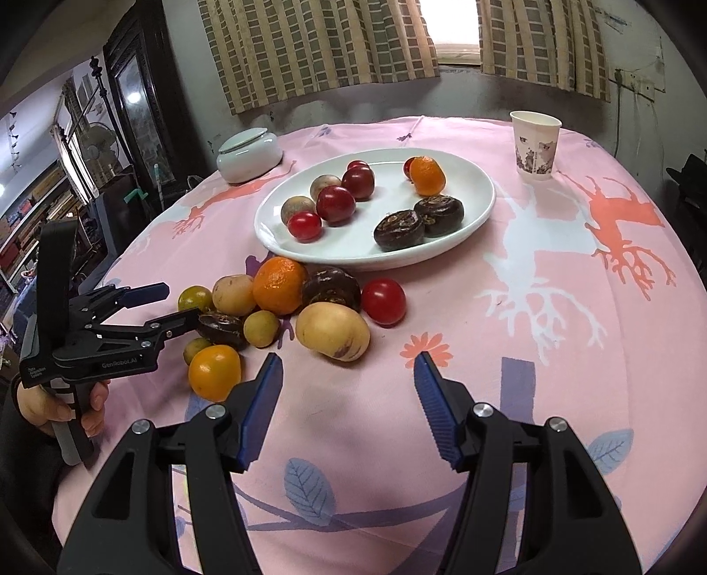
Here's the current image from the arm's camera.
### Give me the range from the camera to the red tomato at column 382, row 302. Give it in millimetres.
The red tomato at column 382, row 302 sits about 179mm away.

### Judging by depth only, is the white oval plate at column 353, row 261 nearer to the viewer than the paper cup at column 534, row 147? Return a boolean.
True

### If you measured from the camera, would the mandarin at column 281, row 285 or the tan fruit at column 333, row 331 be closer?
That would be the tan fruit.

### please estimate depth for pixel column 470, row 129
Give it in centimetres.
Estimated at 41.7cm.

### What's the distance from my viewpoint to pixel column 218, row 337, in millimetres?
It's roughly 186mm from the lens.

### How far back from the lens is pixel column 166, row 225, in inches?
The camera is 16.9in from pixel column 166, row 225.

